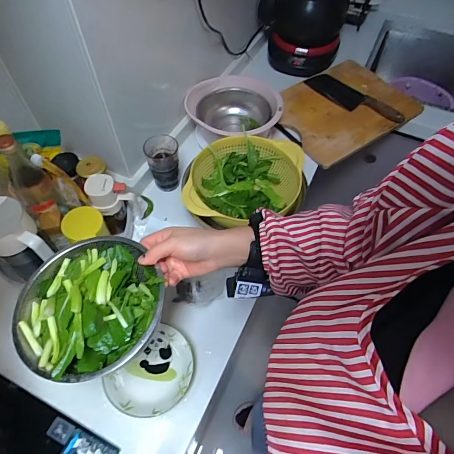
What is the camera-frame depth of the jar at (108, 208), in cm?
73.3
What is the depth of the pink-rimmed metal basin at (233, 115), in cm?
90.7
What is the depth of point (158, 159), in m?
0.790
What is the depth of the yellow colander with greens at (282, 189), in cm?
78.9
